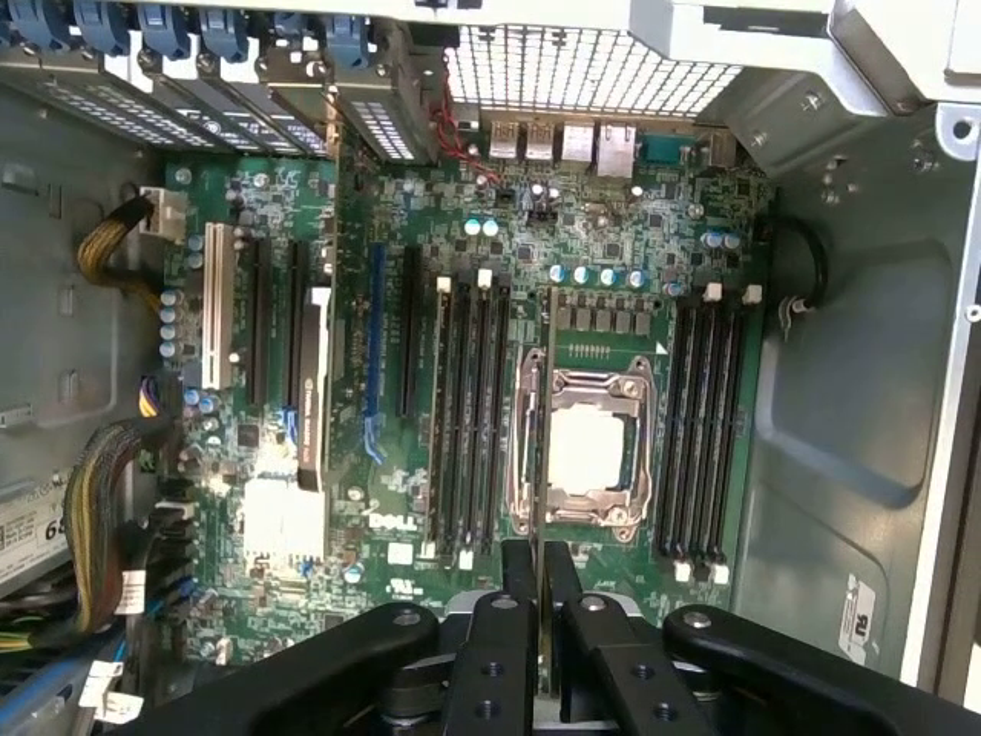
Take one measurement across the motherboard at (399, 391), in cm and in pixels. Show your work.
Physical size: about 30.6 cm
Opposite edges: (182, 409), (757, 363)
Size in pixels = sqrt((757 - 182)^2 + (409 - 363)^2) = 577 px
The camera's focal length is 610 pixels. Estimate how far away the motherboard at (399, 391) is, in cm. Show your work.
Depth = focal length * physical size / size in pixels = 610 * 30.6 / 577 = 32.4 cm
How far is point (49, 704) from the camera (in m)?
0.27
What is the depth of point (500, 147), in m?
0.30
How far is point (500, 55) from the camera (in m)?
0.22
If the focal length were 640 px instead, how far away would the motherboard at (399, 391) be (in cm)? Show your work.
Depth = focal length * physical size / size in pixels = 640 * 30.6 / 577 = 33.9 cm
